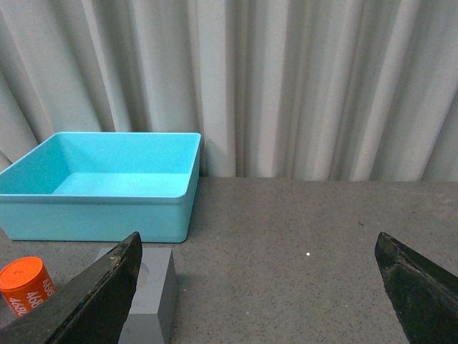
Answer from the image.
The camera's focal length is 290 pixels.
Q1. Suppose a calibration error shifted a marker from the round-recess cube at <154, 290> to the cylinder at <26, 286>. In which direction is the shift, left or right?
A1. left

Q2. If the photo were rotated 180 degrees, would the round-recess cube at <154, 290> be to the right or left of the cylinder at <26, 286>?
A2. left

